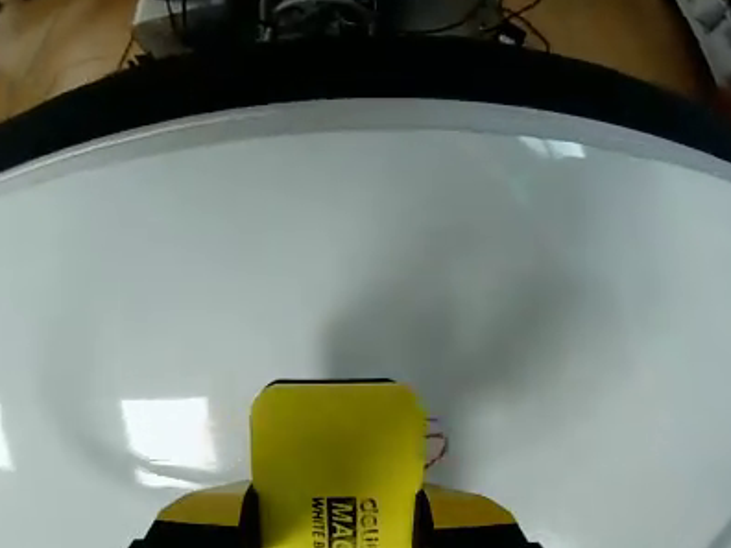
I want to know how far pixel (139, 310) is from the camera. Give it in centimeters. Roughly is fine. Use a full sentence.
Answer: Pixel (139, 310) appears at a camera distance of 16 cm.
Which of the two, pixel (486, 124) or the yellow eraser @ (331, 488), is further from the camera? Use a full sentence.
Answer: Of pixel (486, 124) and the yellow eraser @ (331, 488), the camera is farther from pixel (486, 124).
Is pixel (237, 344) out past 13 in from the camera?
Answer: no
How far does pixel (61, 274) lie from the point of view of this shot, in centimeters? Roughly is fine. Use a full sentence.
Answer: In camera coordinates, pixel (61, 274) has a depth of 16 cm.
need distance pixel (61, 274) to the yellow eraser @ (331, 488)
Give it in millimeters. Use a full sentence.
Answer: The segment joining pixel (61, 274) and the yellow eraser @ (331, 488) has a length of 171 mm.
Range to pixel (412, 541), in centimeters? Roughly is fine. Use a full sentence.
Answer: From where the picture was taken, pixel (412, 541) is about 8 cm away.
